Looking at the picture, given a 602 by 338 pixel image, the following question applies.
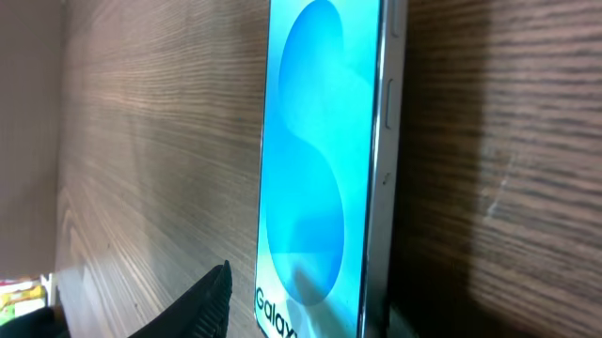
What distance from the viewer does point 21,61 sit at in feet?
1.991

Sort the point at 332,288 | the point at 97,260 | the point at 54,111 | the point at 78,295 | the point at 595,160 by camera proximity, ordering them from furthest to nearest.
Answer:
the point at 54,111, the point at 78,295, the point at 97,260, the point at 332,288, the point at 595,160

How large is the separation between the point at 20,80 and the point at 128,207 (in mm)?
559

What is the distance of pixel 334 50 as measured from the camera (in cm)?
8.4

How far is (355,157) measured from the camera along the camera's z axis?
3.04 inches

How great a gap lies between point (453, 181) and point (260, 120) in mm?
88

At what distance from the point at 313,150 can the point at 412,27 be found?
0.046m

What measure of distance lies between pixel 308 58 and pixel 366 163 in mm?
40

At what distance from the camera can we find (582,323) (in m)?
0.063

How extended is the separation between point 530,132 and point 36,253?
3.008ft

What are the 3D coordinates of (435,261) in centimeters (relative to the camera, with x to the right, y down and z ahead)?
(3.8, 2.6, 8.4)

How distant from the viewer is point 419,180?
87 mm

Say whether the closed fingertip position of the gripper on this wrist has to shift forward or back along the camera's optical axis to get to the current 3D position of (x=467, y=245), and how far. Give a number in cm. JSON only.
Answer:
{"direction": "back", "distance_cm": 1.7}

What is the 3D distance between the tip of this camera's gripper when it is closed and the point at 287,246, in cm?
1.1

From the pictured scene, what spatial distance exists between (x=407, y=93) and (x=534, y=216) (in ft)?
0.146

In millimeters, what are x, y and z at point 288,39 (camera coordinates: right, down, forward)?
(-3, -44, 103)

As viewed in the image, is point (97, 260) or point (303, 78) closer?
point (303, 78)

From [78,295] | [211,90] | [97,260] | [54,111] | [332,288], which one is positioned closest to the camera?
[332,288]

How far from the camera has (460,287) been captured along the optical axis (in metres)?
0.079

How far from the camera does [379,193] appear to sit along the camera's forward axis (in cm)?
7.4

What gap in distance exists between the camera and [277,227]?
0.108m

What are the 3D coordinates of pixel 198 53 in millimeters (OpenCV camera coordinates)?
(-62, -70, 188)

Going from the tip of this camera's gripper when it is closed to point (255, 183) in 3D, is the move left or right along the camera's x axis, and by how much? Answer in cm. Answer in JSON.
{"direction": "left", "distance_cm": 2.0}

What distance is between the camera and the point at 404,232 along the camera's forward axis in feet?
0.296

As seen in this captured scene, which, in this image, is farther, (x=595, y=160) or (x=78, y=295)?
(x=78, y=295)

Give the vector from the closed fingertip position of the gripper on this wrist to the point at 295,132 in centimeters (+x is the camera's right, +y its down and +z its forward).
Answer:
(-0.1, -4.6, 0.4)
